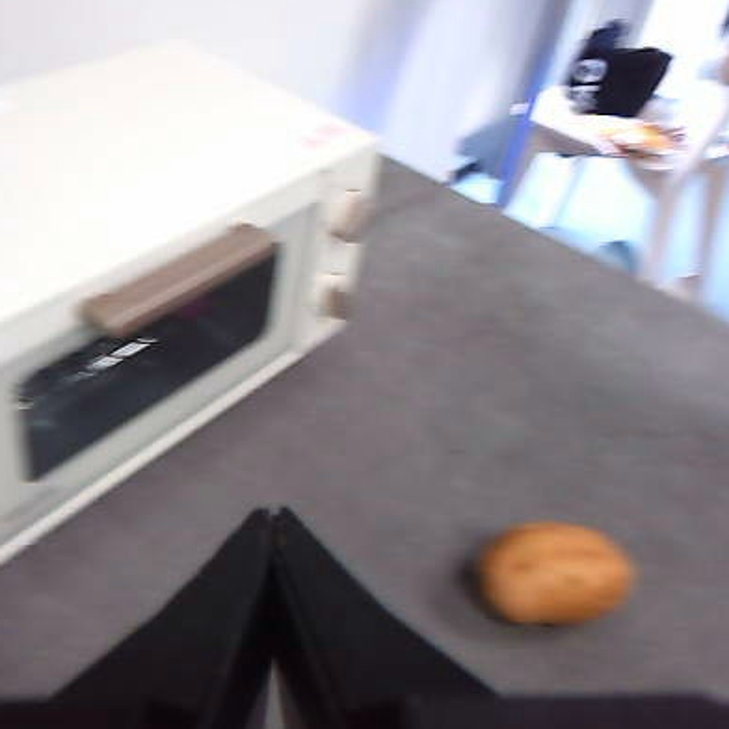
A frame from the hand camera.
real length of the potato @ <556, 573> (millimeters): 100
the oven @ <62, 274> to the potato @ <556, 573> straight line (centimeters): 34
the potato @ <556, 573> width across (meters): 0.06
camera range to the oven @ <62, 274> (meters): 0.44
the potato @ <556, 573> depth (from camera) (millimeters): 522
